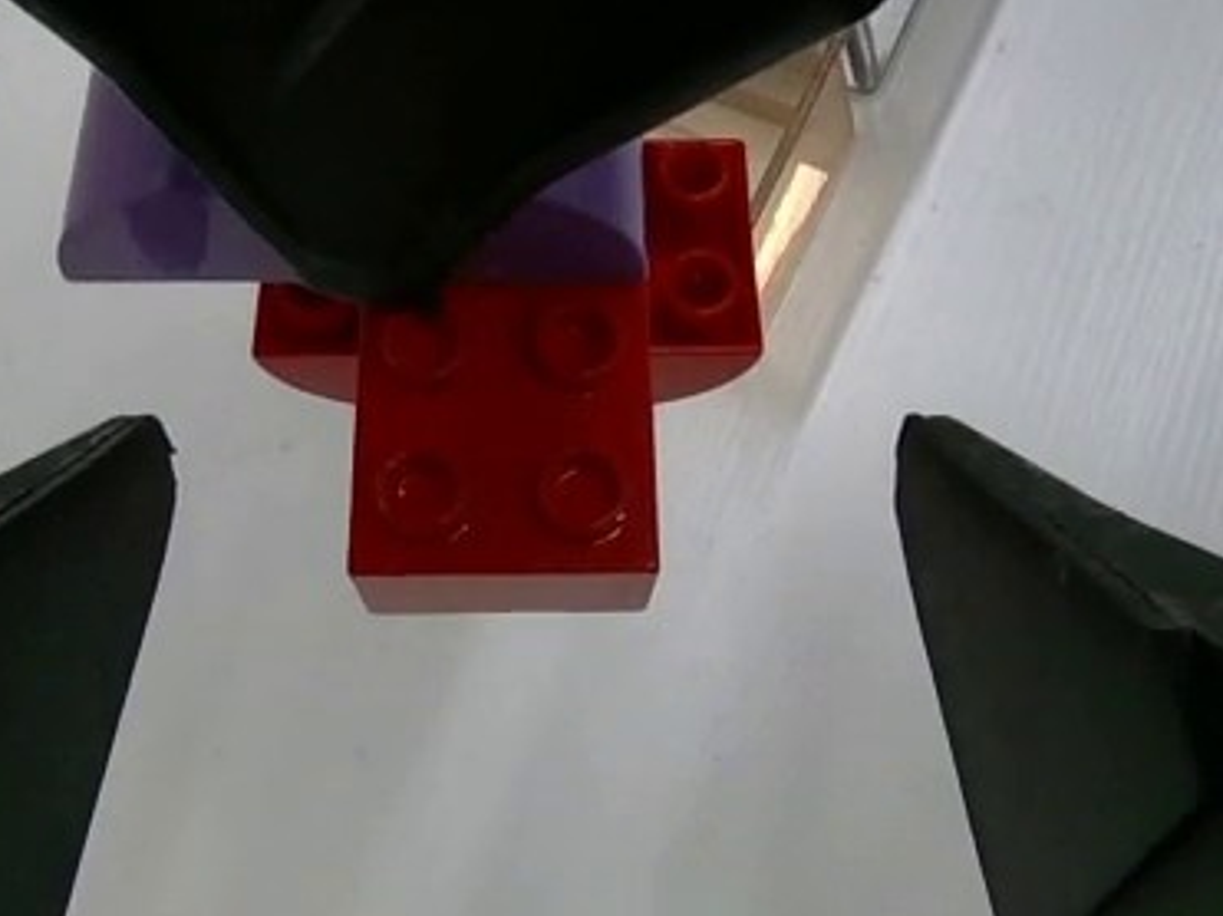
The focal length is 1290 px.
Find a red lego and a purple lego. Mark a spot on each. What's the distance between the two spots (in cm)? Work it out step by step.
Red lego: at (502, 459), depth ≈ 12.9 cm
Purple lego: at (149, 219), depth ≈ 12.9 cm
Gap in the image plane ≈ 4.3 cm
Depth gap = 12.9 - 12.9 = 0.0 cm
Distance = √(gap in the image plane² + depth gap²) = √(4.3² + 0.0²) = 4.3 cm
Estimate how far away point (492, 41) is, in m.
0.089
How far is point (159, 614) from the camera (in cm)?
39.2
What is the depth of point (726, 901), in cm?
32.4
